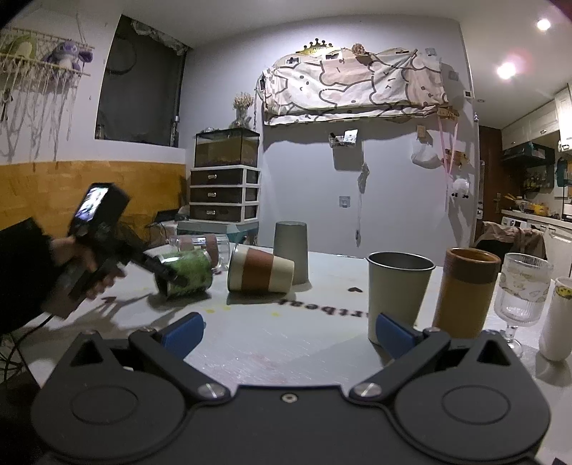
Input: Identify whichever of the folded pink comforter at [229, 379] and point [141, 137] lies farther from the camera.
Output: I can't spot any folded pink comforter.
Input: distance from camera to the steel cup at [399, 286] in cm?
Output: 26.7 centimetres
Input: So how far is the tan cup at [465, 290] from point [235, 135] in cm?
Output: 127.4 centimetres
